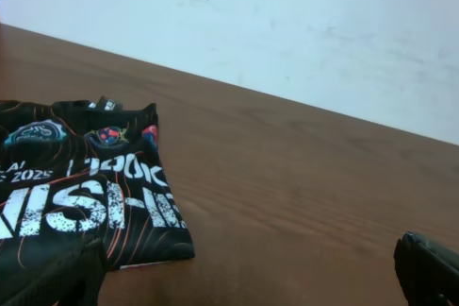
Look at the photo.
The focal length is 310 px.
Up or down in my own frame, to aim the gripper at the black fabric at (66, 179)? down
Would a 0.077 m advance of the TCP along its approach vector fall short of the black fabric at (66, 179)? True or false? true
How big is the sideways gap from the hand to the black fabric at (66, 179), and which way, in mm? left 161 mm
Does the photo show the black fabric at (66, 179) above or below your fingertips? above
